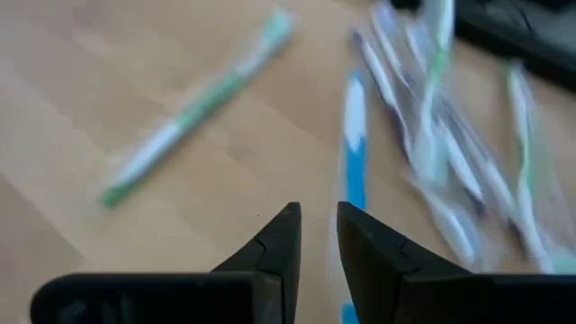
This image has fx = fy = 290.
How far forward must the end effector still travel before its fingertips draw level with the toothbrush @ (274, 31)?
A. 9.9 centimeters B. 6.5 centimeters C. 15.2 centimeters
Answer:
C
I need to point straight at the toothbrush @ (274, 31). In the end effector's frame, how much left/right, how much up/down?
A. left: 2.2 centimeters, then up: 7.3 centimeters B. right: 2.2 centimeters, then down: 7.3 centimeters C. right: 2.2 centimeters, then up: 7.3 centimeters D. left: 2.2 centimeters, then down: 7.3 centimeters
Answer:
A
